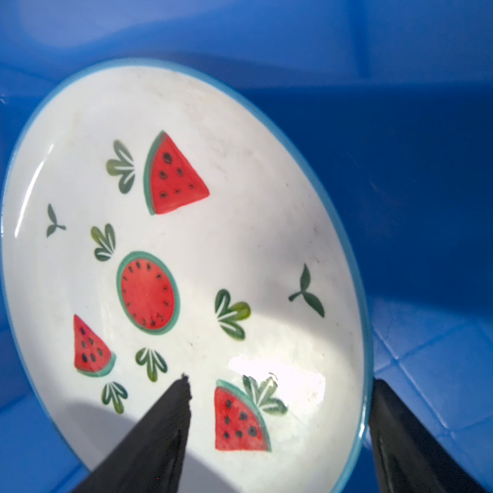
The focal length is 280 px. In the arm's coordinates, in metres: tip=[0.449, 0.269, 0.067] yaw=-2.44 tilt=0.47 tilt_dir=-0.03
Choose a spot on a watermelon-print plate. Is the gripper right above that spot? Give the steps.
Watermelon-print plate: at (176, 254)
Spot straight below the gripper: (291, 363)
Error right in the image ~ -0.056 m
Error up in the image ~ 0.038 m
Image right, in the arm's axes = (cos(yaw), sin(yaw)) = (cos(-2.44), sin(-2.44)) = (-0.764, -0.645)
Image up, in the arm's axes = (-sin(yaw), cos(yaw)) = (0.645, -0.764)
Move = error right * image right + error up * image up = -0.056 * (-0.764, -0.645) + 0.038 * (0.645, -0.764) = (0.067, 0.007) m
Goal = tip + move = (0.449, 0.269) + (0.067, 0.007) = (0.516, 0.276) m
Length of the move = sqrt(0.067**2 + 0.007**2) = 0.067 m
Lined up (within 0.02 m)? 0.067 >= 0.02, so no
